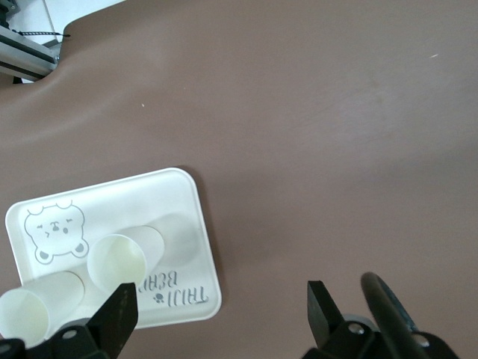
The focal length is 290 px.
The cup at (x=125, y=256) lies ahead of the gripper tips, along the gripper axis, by 0.208 meters.
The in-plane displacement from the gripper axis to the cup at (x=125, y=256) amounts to 0.139 meters to the left and 0.063 meters down.
